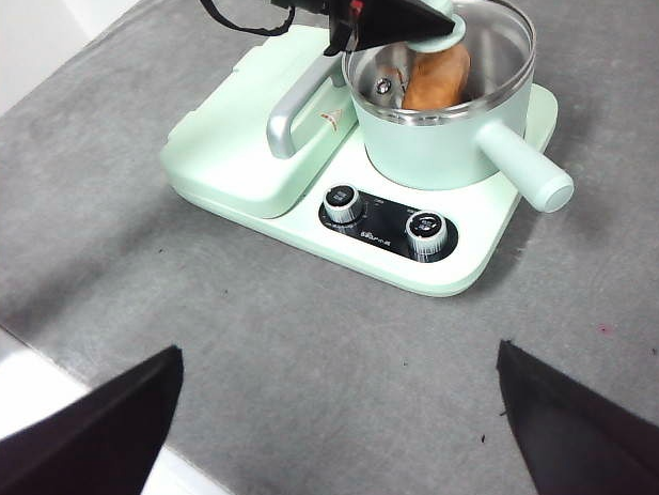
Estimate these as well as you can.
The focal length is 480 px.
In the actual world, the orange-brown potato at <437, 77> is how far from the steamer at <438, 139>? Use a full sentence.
Going straight from the orange-brown potato at <437, 77> to the steamer at <438, 139> covers 6 centimetres.
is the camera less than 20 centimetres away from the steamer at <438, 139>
no
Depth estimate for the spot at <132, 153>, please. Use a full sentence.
In camera coordinates, the spot at <132, 153> has a depth of 66 centimetres.
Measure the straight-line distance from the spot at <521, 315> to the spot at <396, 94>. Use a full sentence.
The vector from the spot at <521, 315> to the spot at <396, 94> has a length of 22 centimetres.
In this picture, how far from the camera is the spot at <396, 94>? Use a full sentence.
The spot at <396, 94> is at a depth of 42 centimetres.
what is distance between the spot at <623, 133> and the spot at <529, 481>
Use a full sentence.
The distance from the spot at <623, 133> to the spot at <529, 481> is 36 centimetres.
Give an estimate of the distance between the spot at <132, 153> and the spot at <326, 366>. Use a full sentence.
Measured point to point, the spot at <132, 153> and the spot at <326, 366> are 43 centimetres apart.
